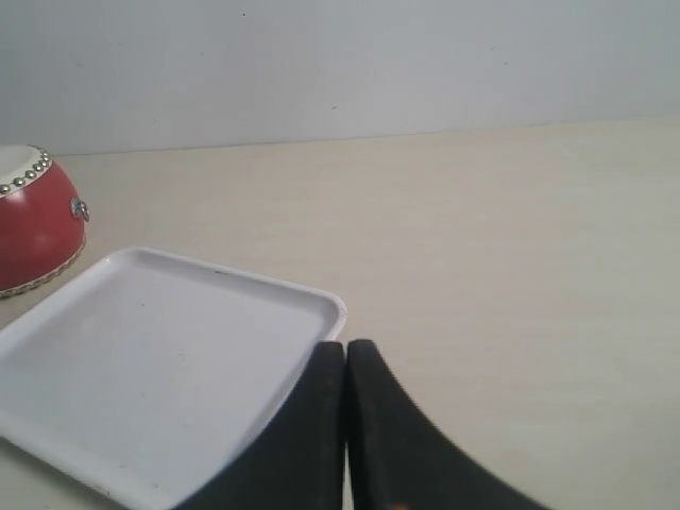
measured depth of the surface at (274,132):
0.70 meters
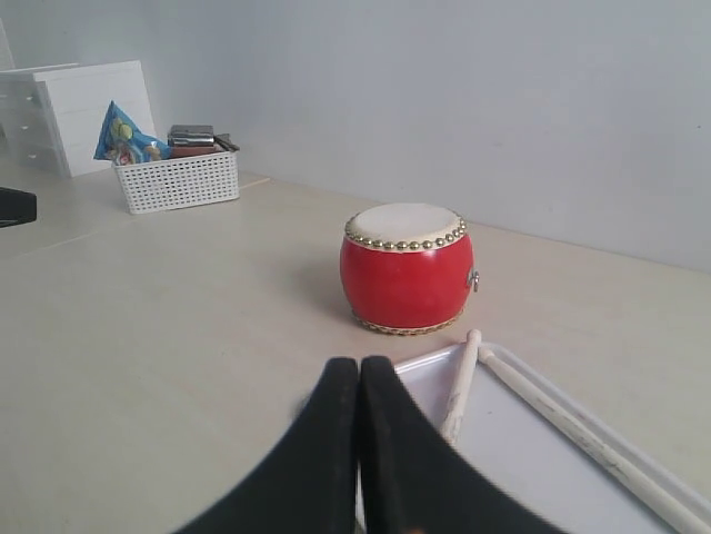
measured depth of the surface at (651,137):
0.62 meters
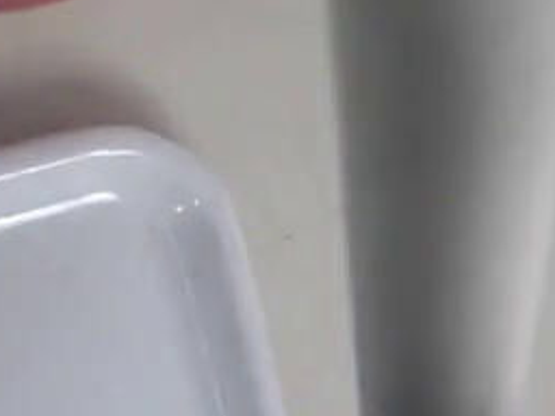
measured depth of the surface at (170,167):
0.28 meters
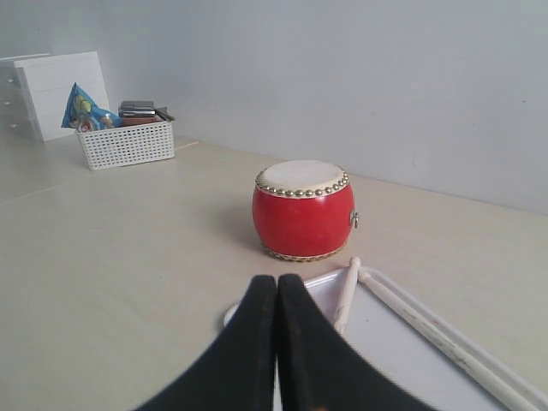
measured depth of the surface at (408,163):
0.75 meters
